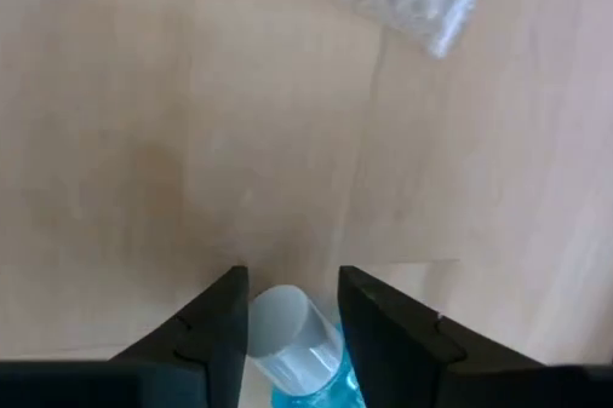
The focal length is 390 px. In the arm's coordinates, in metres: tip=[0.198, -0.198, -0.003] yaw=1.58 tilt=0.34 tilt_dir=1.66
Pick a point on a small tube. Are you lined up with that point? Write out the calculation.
Small tube: pixel (297, 356)
Going straight down, the gripper lands at: (292, 280)
Offset right in the image ≈ -0.004 m
Offset up in the image ≈ -0.013 m
Image right, in the arm's axes = (cos(yaw), sin(yaw)) = (cos(1.58), sin(1.58)) = (-0.009, 1.000)
Image up, in the arm's axes = (-sin(yaw), cos(yaw)) = (-1.000, -0.009)
Move = offset right · image right + offset up · image up = -0.004 · (-0.009, 1.000) + (-0.013) · (-1.000, -0.009) = (0.013, -0.004) m
Goal = tip + move = (0.198, -0.198) + (0.013, -0.004) = (0.211, -0.202) m
Distance to move = √(0.013² + (-0.004)²) = 0.014 m
Lined up (within 0.02 m)? 0.014 < 0.02, so yes
